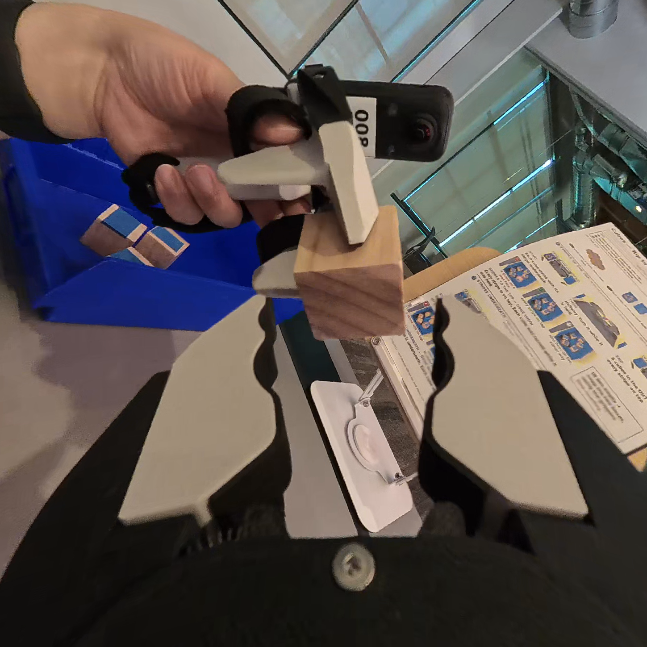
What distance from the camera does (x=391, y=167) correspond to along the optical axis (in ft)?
11.345

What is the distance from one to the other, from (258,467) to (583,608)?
0.177ft

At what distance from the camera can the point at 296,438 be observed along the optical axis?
0.474m

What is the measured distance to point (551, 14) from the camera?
255.5 centimetres

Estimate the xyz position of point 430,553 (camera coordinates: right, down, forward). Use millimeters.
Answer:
(16, 33, 51)

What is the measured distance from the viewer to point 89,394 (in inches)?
12.55

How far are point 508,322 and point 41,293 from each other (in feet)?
1.588

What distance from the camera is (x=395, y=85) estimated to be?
22.1cm

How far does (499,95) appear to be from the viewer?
303.5 cm

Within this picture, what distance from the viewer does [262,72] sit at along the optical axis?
265.4cm

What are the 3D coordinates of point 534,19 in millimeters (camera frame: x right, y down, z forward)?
(1682, -2399, 2624)

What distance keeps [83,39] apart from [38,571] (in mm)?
238

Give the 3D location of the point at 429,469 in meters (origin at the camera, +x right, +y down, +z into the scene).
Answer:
(0.022, 0.030, 0.072)

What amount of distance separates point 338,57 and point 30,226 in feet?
10.574

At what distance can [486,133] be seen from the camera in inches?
155.83

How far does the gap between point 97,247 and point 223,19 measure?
8.852 feet

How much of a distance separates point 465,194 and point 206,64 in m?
5.297

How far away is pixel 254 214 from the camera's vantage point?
0.737ft
